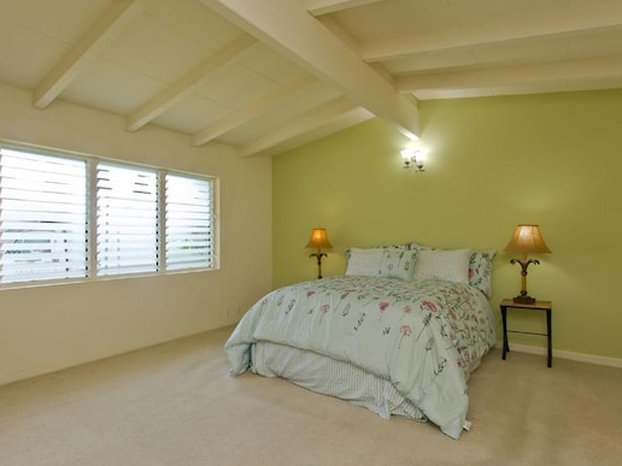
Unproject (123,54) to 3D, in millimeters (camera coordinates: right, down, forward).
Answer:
(-1388, -1317, 2854)

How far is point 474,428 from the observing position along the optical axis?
94.5 inches

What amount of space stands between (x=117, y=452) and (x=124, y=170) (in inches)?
108

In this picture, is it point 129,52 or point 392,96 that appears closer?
point 129,52

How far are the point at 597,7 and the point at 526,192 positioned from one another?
1.85 meters

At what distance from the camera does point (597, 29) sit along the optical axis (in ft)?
8.32

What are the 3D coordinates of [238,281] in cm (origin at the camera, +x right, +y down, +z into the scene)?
(-98, 64, 518)

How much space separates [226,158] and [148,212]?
1296mm

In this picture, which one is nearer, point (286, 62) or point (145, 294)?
point (286, 62)

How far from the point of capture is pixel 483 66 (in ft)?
11.6

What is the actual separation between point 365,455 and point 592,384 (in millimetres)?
2152

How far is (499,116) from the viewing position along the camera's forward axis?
13.7ft

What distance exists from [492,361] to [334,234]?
2.32 meters

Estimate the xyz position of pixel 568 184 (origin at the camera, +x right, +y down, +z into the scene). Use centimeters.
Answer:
(238, -45, 387)

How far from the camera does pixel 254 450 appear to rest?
2.09 meters

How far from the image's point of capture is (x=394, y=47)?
3.05 m

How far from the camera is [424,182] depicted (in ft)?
15.1

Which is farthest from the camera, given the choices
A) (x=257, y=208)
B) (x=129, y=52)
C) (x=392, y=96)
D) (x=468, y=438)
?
(x=257, y=208)

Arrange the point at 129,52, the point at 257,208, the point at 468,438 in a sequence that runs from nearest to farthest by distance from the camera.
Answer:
1. the point at 468,438
2. the point at 129,52
3. the point at 257,208

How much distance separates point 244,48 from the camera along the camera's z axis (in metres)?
2.87

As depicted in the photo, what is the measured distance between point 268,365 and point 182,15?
8.66 feet

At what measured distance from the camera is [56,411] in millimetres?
2475

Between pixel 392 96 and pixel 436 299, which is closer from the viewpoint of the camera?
pixel 436 299
